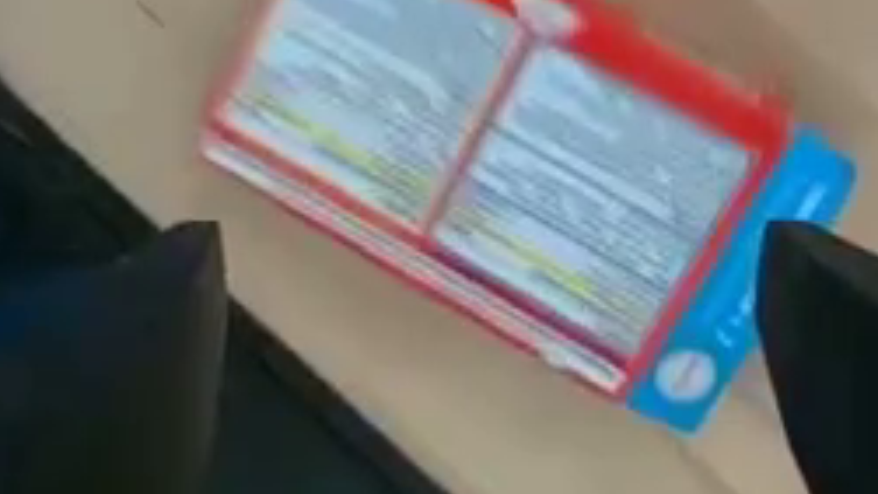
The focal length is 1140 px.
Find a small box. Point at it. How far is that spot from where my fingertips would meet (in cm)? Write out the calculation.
Where the fingertips would meet: pixel (524, 292), depth ≈ 10.9 cm
Small box: pixel (459, 113), depth ≈ 25.0 cm
Ahead = object depth − fingertip depth = 25.0 − 10.9 = 14.1 cm
Right of the fingertips ≈ 0.0 cm
Down from the fingertips ≈ -1.5 cm
Distance = √(ahead² + right² + down²) = √(14.1² + 0.0² + (-1.5)²) = 14.2 cm
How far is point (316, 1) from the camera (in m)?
0.25
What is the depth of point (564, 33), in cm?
24.3
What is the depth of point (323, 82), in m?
0.26
